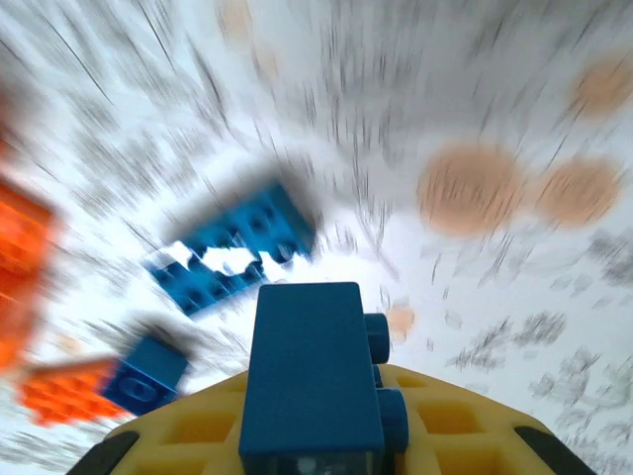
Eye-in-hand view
**Estimate depth: the longer blue brick at pixel (232, 259).
a: 6.0 inches b: 10.1 inches c: 16.9 inches d: 28.4 inches**
a

**Between the single blue brick at pixel (315, 376) and pixel (352, 243), what's closest to the camera?
a: the single blue brick at pixel (315, 376) b: pixel (352, 243)**
a

**What is the direct line distance between pixel (577, 405) and the single blue brick at pixel (315, 376)?
a: 11.8 inches b: 4.9 inches c: 7.6 inches**
c

**What's the camera's distance to pixel (176, 313)?
a: 7.5 inches b: 28.0 inches c: 54.1 inches d: 14.5 inches**
a

